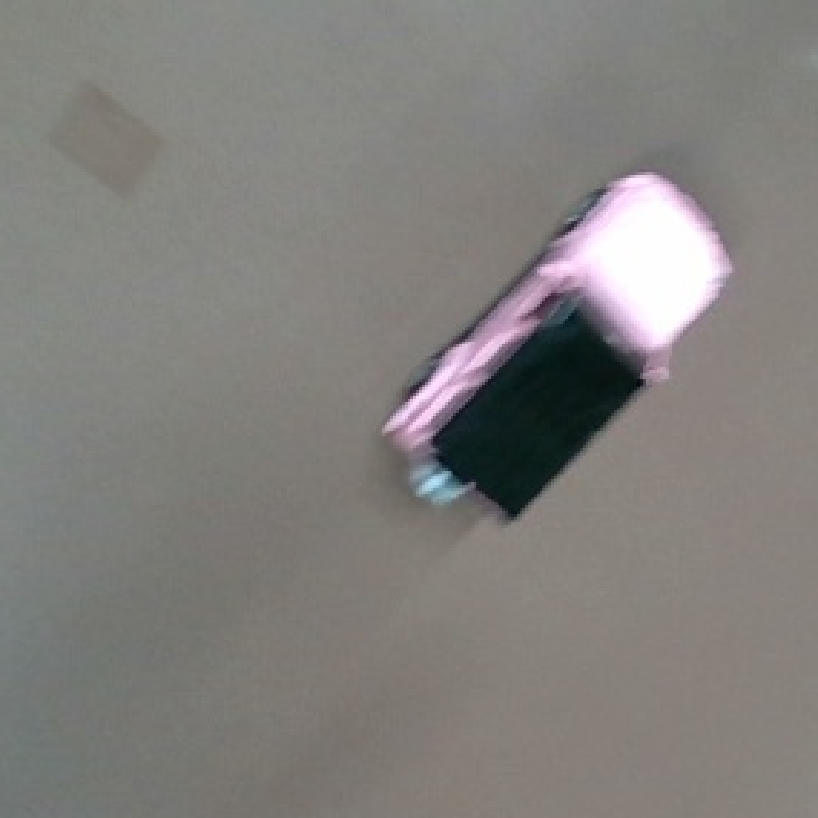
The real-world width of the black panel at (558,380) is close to 38 millimeters.
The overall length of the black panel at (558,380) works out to 64 millimeters.
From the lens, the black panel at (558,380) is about 359 millimeters away.
